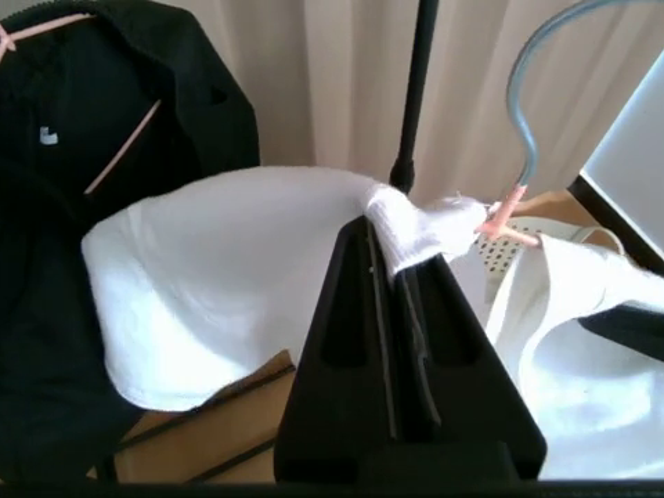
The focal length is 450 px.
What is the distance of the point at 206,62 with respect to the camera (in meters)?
0.495

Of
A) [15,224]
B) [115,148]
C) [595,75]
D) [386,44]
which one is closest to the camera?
[15,224]

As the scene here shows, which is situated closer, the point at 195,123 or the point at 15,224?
the point at 15,224

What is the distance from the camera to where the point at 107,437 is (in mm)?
504

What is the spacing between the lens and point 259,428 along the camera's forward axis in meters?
1.238

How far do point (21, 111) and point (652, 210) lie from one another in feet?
4.772

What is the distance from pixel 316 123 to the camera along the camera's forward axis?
836mm

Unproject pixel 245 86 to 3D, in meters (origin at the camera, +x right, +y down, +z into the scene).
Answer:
(-0.137, -0.259, 0.721)

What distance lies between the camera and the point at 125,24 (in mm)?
382

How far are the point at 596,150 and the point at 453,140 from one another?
0.634 meters

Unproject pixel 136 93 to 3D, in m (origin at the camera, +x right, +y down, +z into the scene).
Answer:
(-0.187, -0.150, 0.438)

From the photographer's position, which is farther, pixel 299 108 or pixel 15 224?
pixel 299 108

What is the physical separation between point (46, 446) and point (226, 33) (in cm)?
54.5

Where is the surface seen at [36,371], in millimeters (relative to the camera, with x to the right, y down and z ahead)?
(-247, 103, 384)

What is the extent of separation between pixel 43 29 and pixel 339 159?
0.640 metres

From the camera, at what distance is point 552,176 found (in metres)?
1.352

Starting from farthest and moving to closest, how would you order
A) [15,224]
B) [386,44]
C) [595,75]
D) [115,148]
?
1. [595,75]
2. [386,44]
3. [115,148]
4. [15,224]

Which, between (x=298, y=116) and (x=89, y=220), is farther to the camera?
(x=298, y=116)

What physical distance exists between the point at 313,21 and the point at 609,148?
41.33 inches

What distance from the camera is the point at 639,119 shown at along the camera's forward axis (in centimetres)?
117.3

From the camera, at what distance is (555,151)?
48.48 inches

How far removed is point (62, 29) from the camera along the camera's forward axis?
0.353 metres

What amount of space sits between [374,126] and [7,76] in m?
0.657
